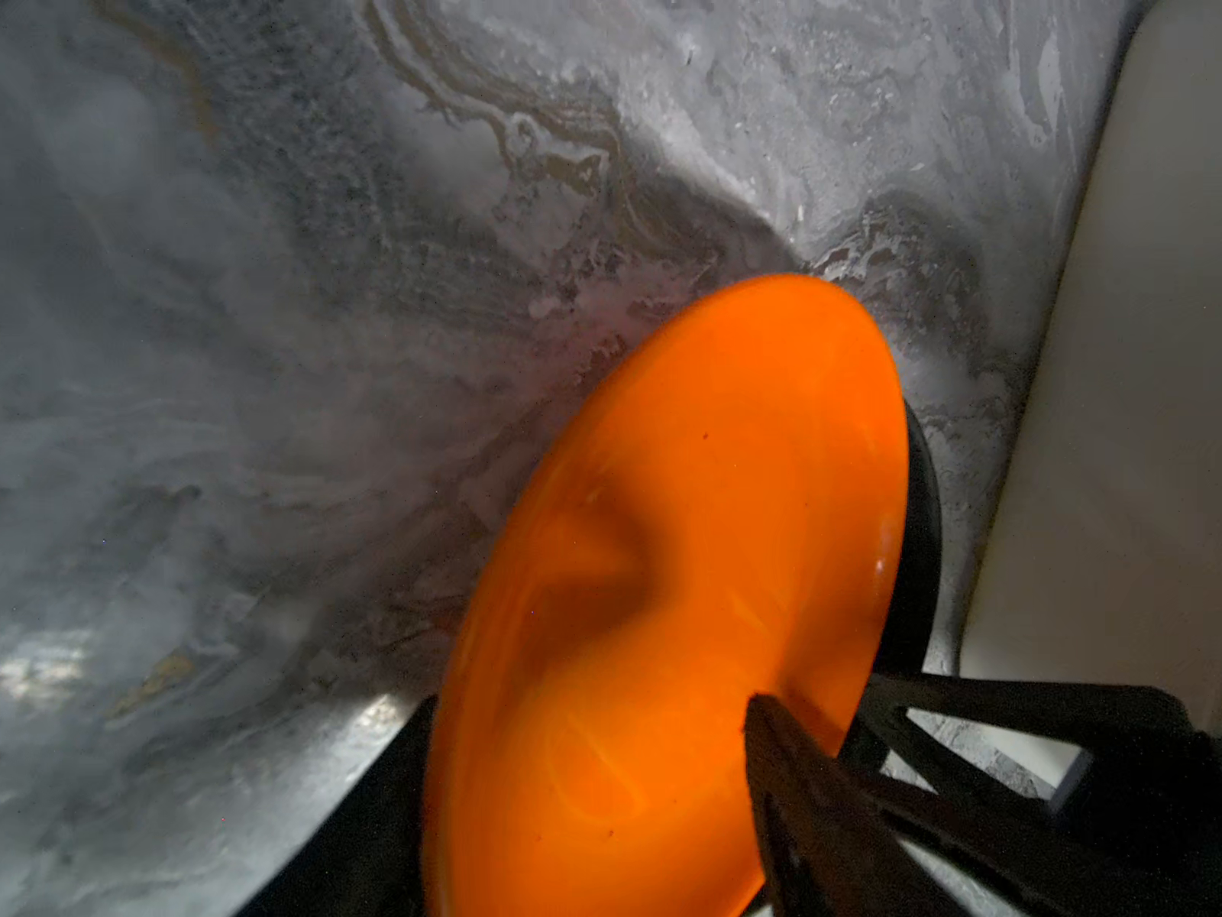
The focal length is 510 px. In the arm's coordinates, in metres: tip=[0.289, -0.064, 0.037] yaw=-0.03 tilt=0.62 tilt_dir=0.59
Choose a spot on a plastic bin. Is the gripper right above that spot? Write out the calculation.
Plastic bin: pixel (1152, 399)
Spot straight below the gripper: (533, 647)
Gap right in the image ≈ 0.211 m
Gap up in the image ≈ 0.050 m
Image right, in the arm's axes = (cos(yaw), sin(yaw)) = (cos(-0.03), sin(-0.03)) = (1.000, -0.030)
Image up, in the arm's axes = (-sin(yaw), cos(yaw)) = (0.030, 1.000)
Move = gap right · image right + gap up · image up = 0.211 · (1.000, -0.030) + 0.050 · (0.030, 1.000) = (0.212, 0.044) m
Target = tip + move = (0.289, -0.064) + (0.212, 0.044) = (0.501, -0.020) m
Length of the move = √(0.212² + 0.044²) = 0.217 m
Lined up (within 0.02 m)? 0.217 ≥ 0.02, so no
